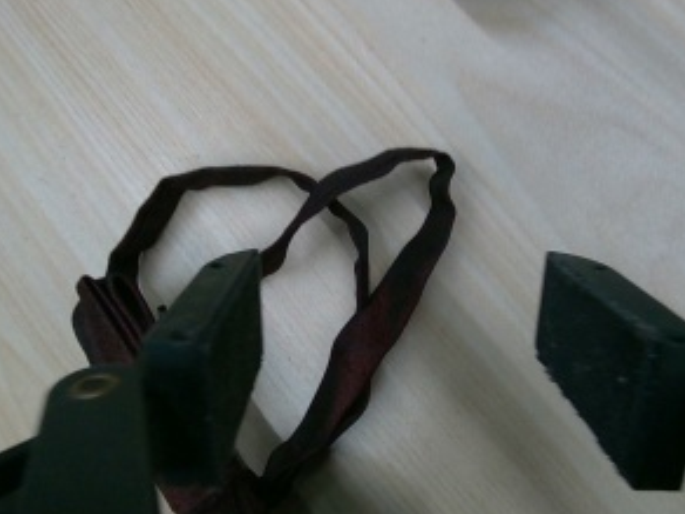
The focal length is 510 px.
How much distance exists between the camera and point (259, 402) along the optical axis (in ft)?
0.532

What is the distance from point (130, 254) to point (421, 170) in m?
0.099

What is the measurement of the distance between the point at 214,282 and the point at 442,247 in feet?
0.272

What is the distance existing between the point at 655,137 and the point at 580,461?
95 millimetres

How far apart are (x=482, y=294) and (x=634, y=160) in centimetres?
5.8

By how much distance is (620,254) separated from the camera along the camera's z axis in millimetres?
143

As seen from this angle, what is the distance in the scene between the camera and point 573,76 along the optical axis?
148mm

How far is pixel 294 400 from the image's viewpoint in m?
0.160

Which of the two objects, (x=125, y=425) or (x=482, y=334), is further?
(x=482, y=334)

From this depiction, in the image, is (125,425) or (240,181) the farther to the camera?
(240,181)

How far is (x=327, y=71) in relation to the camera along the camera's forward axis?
0.537 ft

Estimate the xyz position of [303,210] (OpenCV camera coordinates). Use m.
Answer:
(-0.012, -0.015, 0.159)

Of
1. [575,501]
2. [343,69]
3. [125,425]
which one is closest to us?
[125,425]

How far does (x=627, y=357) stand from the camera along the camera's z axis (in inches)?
2.84

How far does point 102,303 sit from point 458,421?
0.106 m

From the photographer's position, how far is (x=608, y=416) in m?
0.078

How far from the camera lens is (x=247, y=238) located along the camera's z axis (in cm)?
16.6

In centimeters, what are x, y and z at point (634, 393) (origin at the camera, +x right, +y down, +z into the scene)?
(4.1, 1.9, 7.1)

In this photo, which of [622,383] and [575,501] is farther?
[575,501]

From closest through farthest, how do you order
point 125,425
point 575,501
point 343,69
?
1. point 125,425
2. point 575,501
3. point 343,69

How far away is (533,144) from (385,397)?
0.088 m

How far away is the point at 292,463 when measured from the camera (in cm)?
15.1

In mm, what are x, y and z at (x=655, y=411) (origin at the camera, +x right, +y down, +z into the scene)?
(43, 21, 69)
